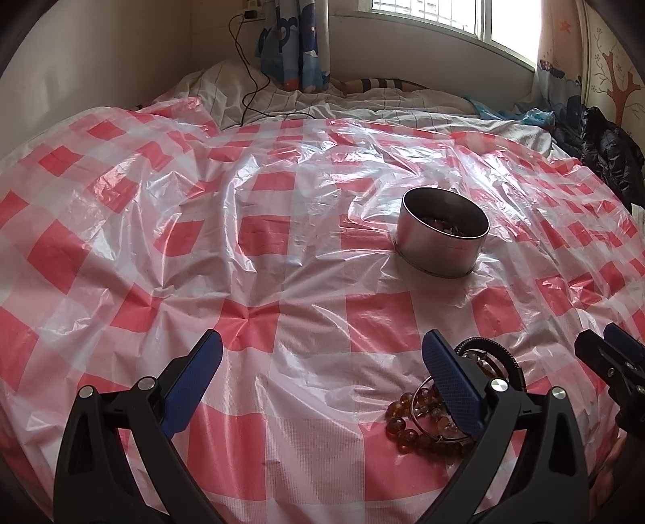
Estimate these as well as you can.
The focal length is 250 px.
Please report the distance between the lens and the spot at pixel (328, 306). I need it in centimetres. 20.1 centimetres.
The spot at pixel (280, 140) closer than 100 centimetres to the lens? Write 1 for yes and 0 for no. 1
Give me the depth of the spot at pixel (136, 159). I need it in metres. 0.249 metres.
